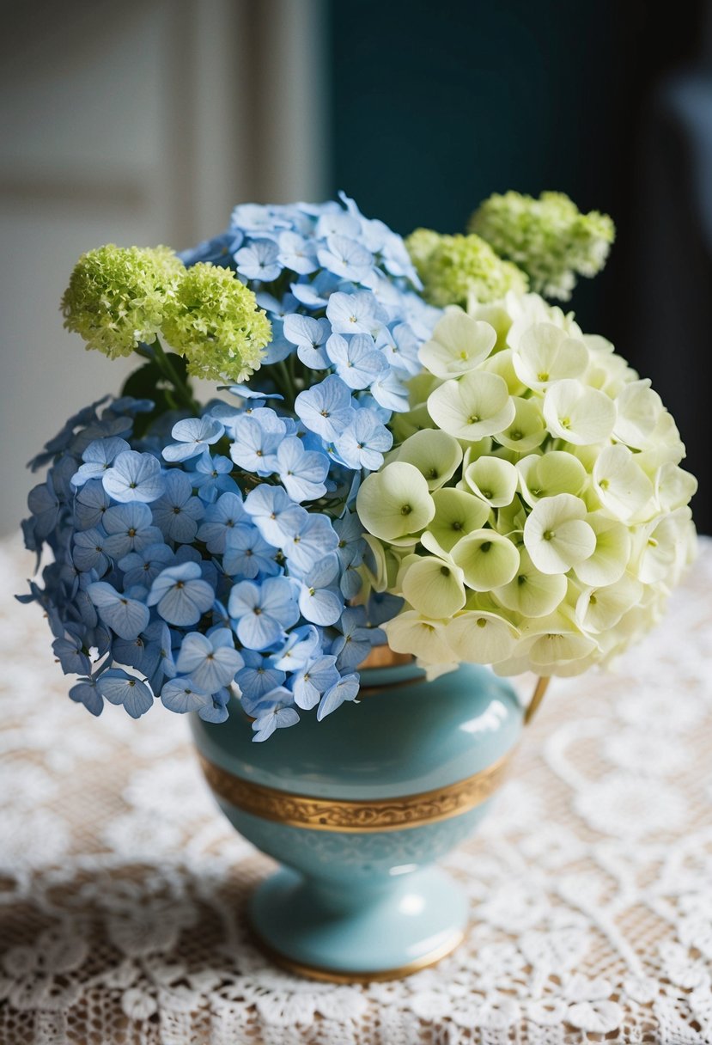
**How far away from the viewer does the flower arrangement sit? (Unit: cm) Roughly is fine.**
72 centimetres.

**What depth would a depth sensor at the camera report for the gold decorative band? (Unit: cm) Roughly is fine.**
80 centimetres.

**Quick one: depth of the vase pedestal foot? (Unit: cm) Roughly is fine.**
86 centimetres.

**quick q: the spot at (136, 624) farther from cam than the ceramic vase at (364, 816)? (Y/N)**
N.

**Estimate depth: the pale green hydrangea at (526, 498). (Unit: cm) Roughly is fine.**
72 centimetres.

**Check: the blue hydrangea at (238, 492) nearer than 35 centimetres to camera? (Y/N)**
N.

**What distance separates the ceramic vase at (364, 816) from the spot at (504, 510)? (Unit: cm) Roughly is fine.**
18 centimetres.

